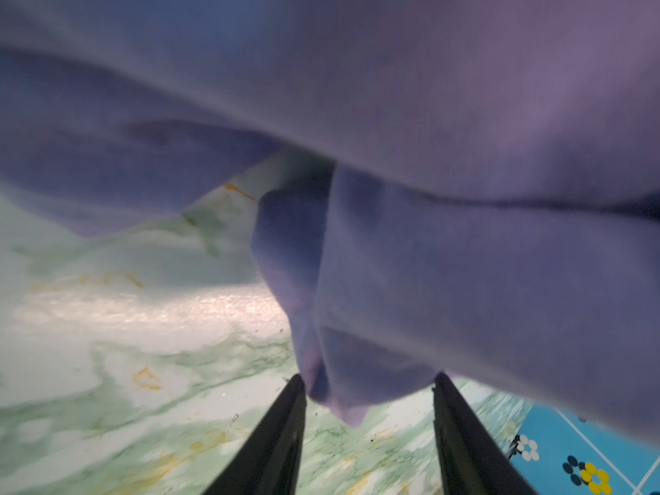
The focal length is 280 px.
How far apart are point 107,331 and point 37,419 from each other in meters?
0.03

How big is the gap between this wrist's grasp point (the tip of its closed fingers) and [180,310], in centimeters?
7.0

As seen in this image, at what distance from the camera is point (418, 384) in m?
0.08

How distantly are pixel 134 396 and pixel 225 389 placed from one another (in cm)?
3.2

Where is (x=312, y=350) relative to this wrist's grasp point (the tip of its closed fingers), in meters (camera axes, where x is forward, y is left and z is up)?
(-0.008, 0.017, 0.016)

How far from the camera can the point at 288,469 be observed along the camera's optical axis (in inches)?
3.37

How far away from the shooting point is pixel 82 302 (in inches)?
3.65

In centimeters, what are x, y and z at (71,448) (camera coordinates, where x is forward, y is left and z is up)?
(11.1, 8.5, -6.3)

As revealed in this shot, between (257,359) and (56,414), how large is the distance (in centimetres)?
6.1

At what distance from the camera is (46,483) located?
11.3cm

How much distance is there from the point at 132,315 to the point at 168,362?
0.077 ft

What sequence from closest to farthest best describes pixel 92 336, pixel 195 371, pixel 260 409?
pixel 92 336 → pixel 195 371 → pixel 260 409

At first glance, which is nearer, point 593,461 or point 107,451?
point 107,451

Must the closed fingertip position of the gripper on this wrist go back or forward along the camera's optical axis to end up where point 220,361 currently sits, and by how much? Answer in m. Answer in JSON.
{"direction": "forward", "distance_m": 0.028}

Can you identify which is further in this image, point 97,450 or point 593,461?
point 593,461

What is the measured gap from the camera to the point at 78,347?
98 millimetres

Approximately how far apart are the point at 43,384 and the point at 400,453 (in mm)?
264

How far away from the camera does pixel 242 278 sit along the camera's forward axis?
4.42 inches

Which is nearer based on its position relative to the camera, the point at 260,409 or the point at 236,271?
the point at 236,271

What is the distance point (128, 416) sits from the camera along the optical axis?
116 mm

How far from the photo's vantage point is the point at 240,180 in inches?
3.78

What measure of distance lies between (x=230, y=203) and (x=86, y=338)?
56mm

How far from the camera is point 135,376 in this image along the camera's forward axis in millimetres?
110

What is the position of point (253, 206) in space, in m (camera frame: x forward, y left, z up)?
(0.102, 0.026, 0.014)

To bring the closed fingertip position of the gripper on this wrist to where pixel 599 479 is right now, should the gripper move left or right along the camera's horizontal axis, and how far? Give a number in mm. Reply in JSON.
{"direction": "right", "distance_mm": 477}

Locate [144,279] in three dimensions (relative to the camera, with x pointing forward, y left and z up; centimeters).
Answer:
(9.7, 5.7, -0.9)

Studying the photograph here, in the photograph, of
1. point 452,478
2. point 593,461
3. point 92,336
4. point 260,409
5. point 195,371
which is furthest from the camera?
point 593,461
